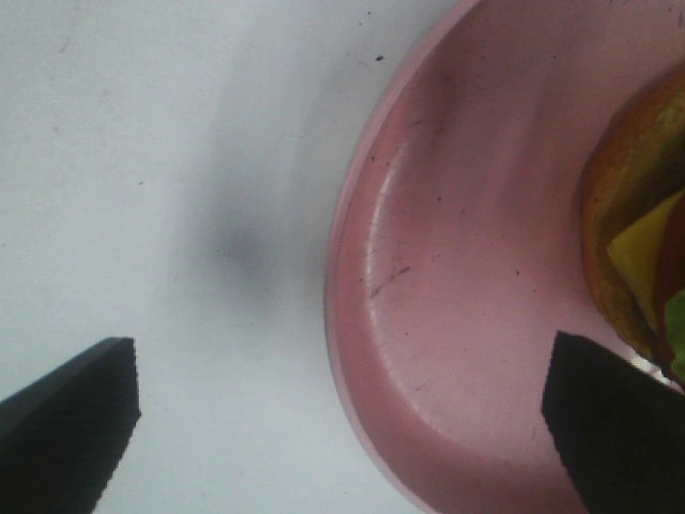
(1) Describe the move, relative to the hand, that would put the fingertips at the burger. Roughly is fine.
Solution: 86 mm right, 33 mm up, 50 mm forward.
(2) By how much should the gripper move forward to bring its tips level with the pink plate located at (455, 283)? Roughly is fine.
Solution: 63 mm.
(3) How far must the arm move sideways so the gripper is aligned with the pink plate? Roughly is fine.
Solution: 40 mm right.
